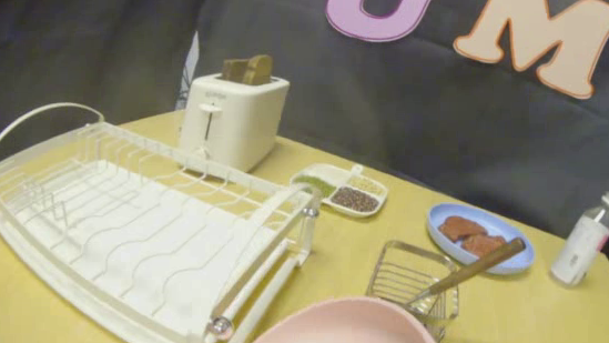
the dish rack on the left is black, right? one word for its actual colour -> White
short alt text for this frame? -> Dish rack and toaster on a table
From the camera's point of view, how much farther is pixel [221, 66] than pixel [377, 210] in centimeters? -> 46.1 cm
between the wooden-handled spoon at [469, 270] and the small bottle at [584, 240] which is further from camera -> the small bottle
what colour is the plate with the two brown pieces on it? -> The plate is light blue.
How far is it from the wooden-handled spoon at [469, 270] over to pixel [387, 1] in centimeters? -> 81.9 cm
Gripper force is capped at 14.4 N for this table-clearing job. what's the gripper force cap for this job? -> The gripper force is capped at 14.4 N.
